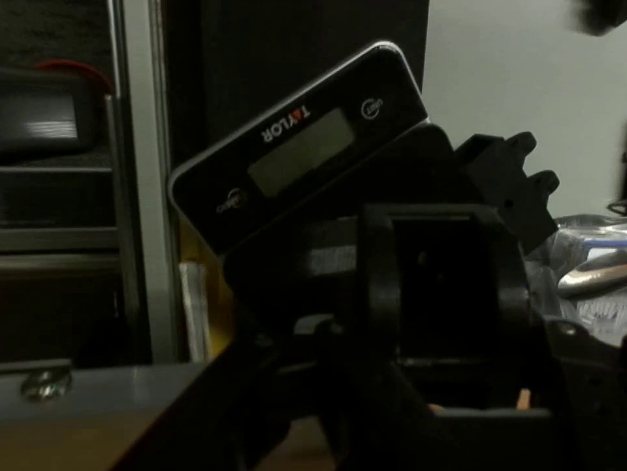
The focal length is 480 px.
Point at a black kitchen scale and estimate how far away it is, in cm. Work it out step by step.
Pixel: (346, 149)
Edge pixels: (205, 240), (428, 120)
Size in pixels = sqrt((428 - 205)^2 + (240 - 120)^2) = 253 px
True size ≈ 14.2 cm
Distance from the camera = focal length * true size / size in pixels = 480 * 14.2 / 253 = 26.9 cm
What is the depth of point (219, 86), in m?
0.250
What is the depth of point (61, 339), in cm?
34.9
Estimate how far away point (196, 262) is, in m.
0.270
